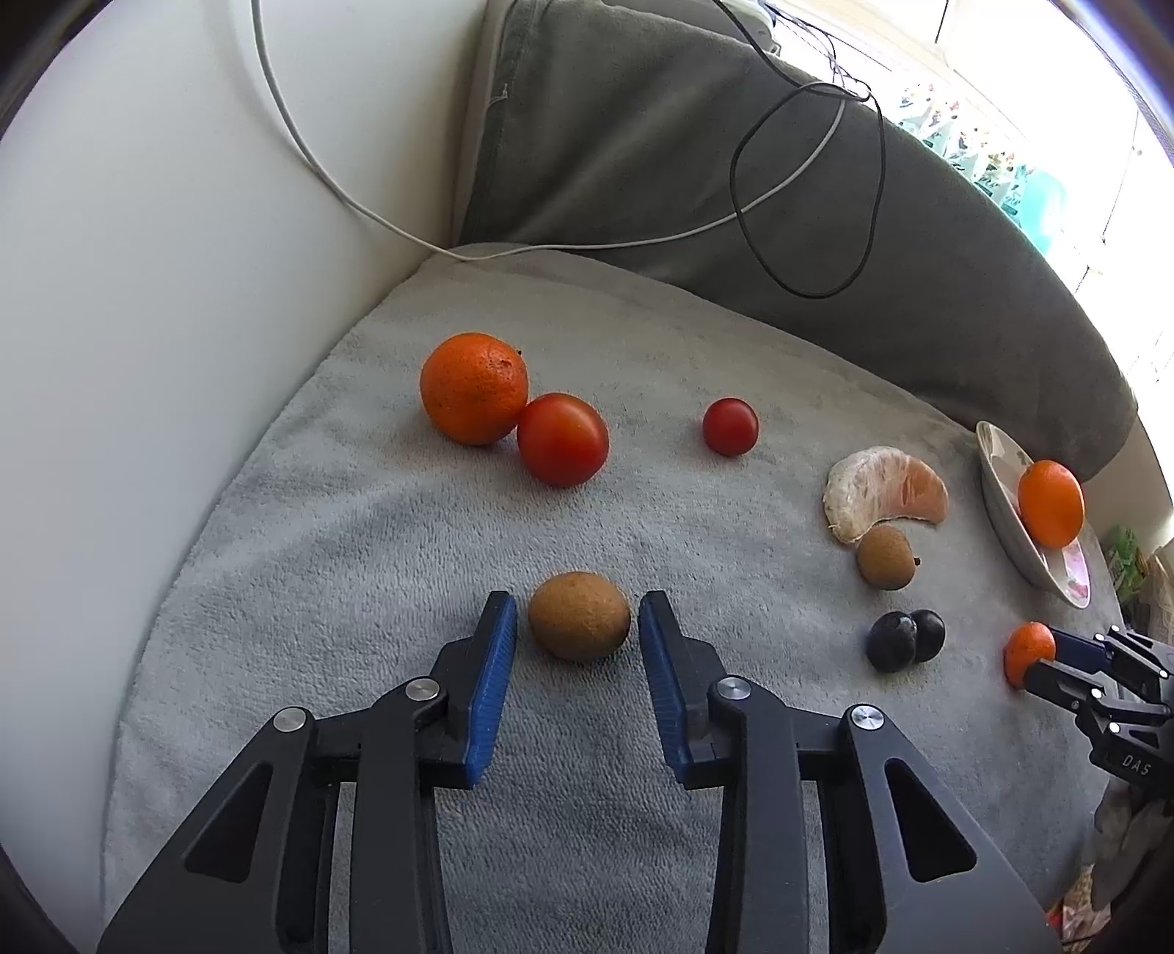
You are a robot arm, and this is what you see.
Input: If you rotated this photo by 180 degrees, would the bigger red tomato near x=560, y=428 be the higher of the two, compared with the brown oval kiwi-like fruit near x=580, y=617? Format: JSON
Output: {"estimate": "no"}
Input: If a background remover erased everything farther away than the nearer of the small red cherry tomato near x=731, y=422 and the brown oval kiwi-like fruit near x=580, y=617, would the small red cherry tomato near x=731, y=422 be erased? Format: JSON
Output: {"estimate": "yes"}
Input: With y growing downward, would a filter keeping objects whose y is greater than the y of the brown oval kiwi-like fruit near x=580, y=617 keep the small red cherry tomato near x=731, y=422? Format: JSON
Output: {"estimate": "no"}
